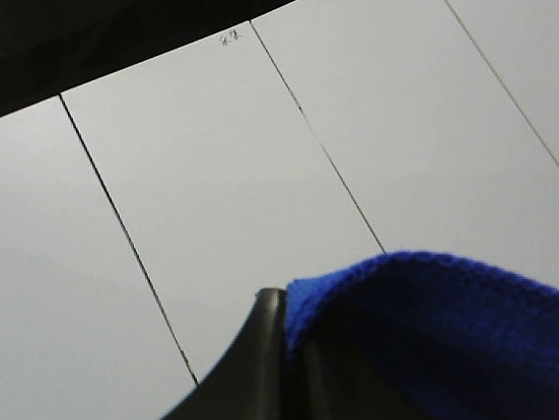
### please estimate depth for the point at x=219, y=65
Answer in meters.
0.990 meters

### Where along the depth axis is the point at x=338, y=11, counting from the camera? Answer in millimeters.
1051 millimeters

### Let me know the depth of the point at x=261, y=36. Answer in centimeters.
101.7 centimeters

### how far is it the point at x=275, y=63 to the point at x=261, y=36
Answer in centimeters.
6.7 centimeters

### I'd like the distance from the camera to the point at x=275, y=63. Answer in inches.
39.6 inches

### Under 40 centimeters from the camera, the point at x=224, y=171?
nope

